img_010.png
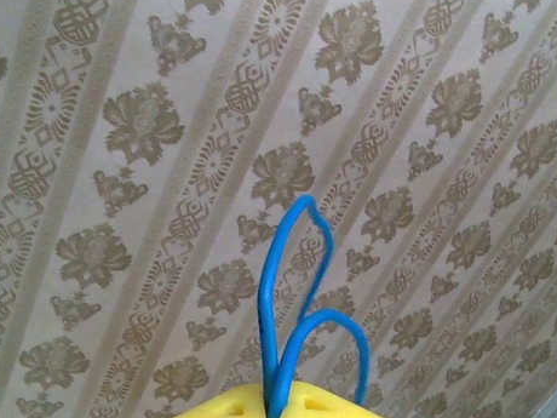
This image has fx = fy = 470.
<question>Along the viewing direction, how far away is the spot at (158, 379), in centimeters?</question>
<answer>About 52.8 cm</answer>
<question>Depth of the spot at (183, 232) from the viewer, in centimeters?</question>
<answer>About 45.7 cm</answer>
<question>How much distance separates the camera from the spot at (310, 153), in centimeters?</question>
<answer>About 46.5 cm</answer>
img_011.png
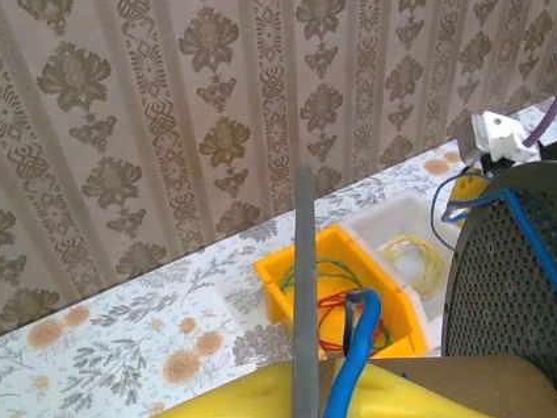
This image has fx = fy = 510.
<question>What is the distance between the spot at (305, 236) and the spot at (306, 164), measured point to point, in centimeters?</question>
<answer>About 64.0 cm</answer>
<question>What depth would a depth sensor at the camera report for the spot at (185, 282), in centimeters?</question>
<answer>About 68.8 cm</answer>
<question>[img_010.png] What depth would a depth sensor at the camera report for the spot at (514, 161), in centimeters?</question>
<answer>About 56.0 cm</answer>
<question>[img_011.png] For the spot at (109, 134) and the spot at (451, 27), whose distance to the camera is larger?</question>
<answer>The spot at (451, 27)</answer>
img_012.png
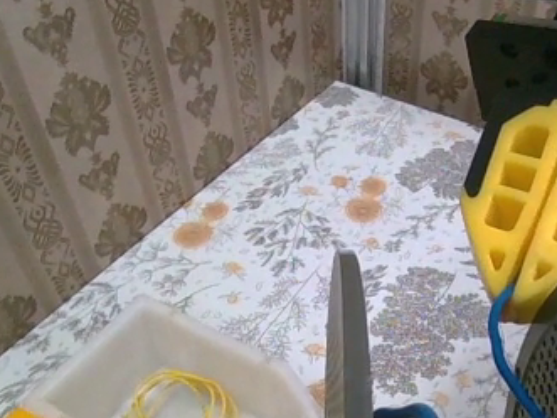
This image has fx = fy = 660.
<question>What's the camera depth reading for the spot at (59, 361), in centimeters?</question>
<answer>About 58.5 cm</answer>
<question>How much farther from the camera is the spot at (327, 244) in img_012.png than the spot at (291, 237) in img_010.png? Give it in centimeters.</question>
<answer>16.9 cm</answer>
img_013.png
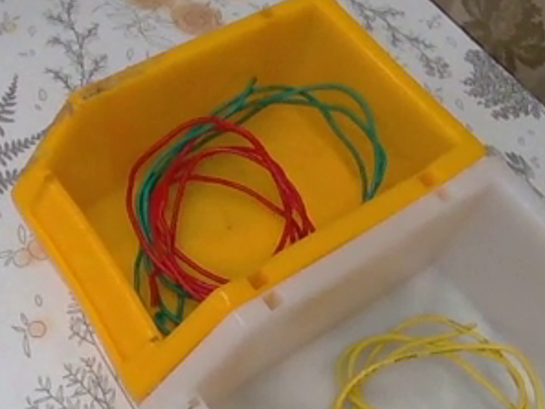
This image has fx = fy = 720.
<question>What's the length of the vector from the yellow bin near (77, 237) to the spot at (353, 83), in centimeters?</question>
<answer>About 15.5 cm</answer>
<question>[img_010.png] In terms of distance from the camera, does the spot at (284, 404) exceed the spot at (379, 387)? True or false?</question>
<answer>False</answer>
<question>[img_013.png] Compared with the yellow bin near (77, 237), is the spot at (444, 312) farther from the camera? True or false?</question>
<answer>True</answer>
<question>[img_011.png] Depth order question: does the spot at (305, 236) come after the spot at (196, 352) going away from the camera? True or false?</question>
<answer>False</answer>
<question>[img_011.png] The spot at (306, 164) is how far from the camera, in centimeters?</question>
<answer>About 73.2 cm</answer>
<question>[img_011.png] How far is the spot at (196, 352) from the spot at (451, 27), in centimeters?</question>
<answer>About 55.8 cm</answer>
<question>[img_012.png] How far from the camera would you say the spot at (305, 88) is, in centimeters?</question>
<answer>About 86.2 cm</answer>
